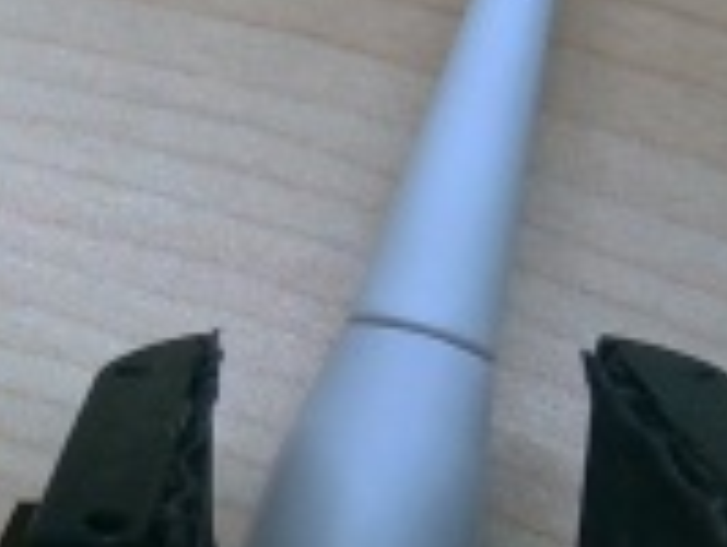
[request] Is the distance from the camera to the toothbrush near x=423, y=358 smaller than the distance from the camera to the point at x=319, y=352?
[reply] yes
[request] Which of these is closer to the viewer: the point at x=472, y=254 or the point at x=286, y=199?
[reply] the point at x=472, y=254
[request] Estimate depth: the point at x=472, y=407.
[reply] 9.6cm
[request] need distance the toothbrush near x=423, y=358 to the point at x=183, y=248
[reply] 5.2cm
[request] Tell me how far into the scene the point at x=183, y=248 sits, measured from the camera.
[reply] 14.0cm
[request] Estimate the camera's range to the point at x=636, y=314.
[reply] 13.6cm
